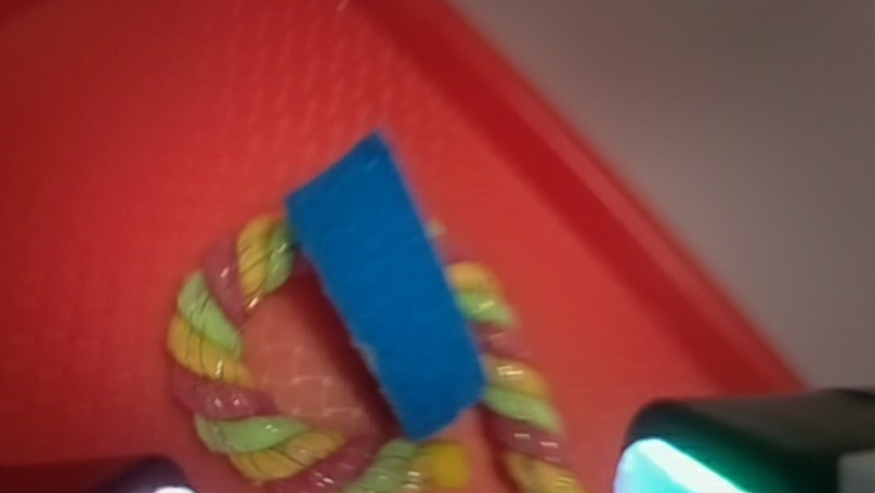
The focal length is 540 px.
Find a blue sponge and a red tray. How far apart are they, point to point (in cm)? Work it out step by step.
Blue sponge: at (356, 223), depth ≈ 12.3 cm
Red tray: at (147, 65), depth ≈ 15.5 cm
Offset across the image ≈ 8.5 cm
Depth offset = 15.5 − 12.3 = 3.2 cm
Total distance = √(offset across the image² + depth offset²) = √(8.5² + 3.2²) = 9.1 cm
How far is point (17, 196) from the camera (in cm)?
13.7
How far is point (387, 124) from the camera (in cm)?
17.2
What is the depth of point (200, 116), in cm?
15.6
